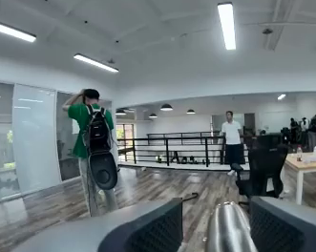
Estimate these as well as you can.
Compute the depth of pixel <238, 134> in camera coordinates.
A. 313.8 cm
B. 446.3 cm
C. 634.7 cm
A.
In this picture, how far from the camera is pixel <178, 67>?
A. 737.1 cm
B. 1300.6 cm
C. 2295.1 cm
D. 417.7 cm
D.
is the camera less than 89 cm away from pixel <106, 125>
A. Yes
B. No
B.
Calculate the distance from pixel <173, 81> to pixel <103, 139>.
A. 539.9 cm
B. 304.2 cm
B.
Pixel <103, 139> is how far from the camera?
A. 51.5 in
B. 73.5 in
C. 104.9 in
B.
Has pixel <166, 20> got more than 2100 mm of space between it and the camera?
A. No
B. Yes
B.
